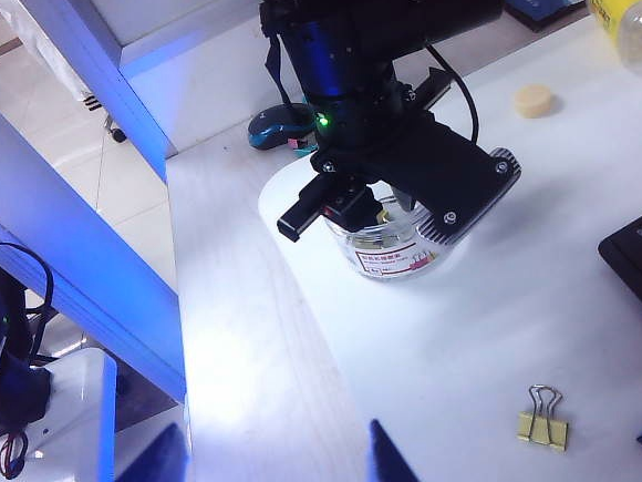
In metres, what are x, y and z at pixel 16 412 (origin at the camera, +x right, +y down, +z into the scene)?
(-0.284, 0.160, 0.475)

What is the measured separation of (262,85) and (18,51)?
169.14 inches

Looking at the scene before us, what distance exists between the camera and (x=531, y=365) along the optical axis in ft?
1.054

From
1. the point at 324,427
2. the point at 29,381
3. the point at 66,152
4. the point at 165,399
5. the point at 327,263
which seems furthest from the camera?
the point at 66,152

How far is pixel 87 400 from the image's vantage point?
0.498 metres

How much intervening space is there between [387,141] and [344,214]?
0.059 m

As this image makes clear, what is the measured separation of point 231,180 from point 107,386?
11.25 inches

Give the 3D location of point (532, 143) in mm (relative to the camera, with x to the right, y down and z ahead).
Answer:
(186, -85, 440)

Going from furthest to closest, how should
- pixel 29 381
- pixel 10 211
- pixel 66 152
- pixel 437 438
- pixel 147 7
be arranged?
pixel 66 152
pixel 10 211
pixel 147 7
pixel 29 381
pixel 437 438

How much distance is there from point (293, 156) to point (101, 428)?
0.370 m

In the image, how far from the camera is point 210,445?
1.420ft

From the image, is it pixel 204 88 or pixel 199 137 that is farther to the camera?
pixel 199 137

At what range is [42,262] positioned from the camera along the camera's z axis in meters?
0.717

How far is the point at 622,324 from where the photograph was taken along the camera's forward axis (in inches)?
12.47

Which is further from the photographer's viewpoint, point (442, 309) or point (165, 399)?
point (165, 399)

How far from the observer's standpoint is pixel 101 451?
0.464m

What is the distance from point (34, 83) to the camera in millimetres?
3434

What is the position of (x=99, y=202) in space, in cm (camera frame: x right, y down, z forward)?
(-95.8, -16.8, 219.0)

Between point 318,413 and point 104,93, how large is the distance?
1.649 ft

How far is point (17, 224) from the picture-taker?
0.697m

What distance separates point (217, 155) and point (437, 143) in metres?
0.488

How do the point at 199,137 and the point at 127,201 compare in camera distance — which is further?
the point at 127,201

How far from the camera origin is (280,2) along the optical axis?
0.244m
